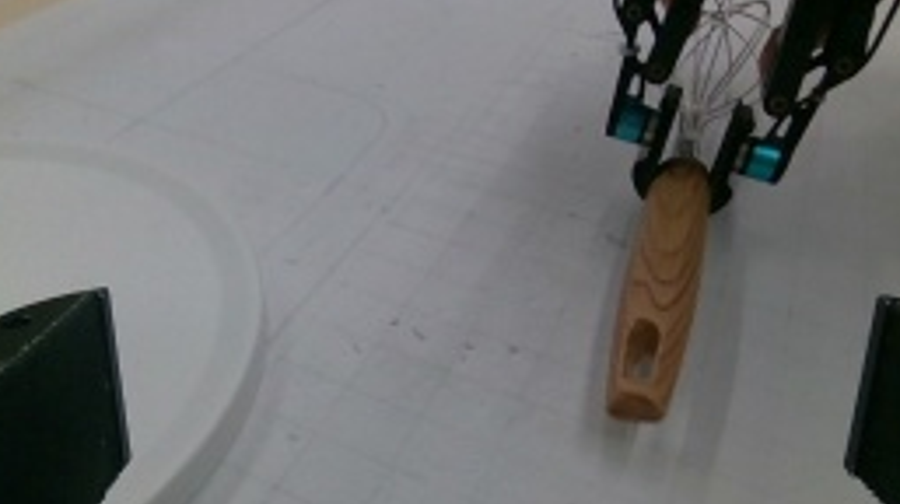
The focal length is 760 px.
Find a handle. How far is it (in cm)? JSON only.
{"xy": [663, 271], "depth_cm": 23.9}
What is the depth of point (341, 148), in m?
0.33
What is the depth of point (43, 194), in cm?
27.6
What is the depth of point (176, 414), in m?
0.20
